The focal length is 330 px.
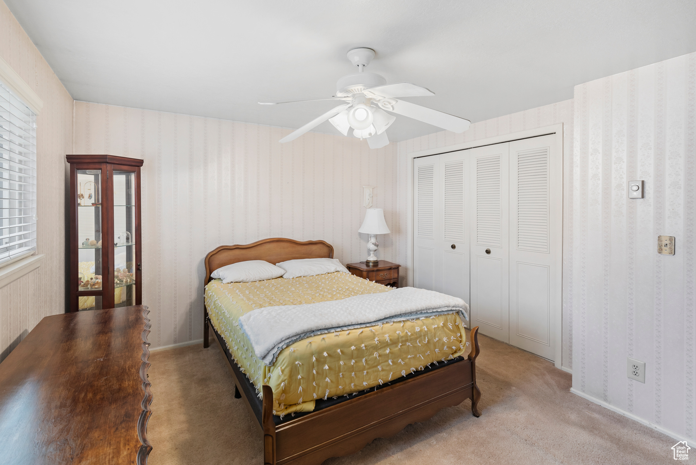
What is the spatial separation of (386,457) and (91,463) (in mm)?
1492

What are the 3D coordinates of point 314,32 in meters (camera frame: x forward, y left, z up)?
(1.76, 0.18, 1.05)

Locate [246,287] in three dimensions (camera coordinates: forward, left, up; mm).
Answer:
(2867, 872, -473)

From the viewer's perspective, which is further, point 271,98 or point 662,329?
point 271,98

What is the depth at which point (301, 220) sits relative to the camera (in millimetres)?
3949

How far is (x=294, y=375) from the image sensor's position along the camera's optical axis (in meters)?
1.57

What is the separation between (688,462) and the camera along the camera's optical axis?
70.9 inches

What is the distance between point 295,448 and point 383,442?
65cm

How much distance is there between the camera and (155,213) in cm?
318

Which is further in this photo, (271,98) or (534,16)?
(271,98)

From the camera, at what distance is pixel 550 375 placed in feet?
9.04

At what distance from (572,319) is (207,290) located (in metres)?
3.20

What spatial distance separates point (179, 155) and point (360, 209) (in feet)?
7.11

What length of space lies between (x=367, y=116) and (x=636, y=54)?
1652 mm

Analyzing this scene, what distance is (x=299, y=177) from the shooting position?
391 cm

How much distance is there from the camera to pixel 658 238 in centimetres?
209

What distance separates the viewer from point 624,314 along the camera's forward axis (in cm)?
225

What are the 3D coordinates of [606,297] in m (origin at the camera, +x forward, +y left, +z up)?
(2.34, -1.80, -0.45)

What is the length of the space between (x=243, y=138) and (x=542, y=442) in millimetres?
3556

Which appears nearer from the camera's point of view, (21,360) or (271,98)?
(21,360)

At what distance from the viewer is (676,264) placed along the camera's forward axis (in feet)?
6.63

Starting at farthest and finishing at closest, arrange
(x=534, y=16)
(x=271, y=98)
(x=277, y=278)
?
(x=277, y=278) > (x=271, y=98) > (x=534, y=16)

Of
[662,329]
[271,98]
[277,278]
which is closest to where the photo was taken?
[662,329]
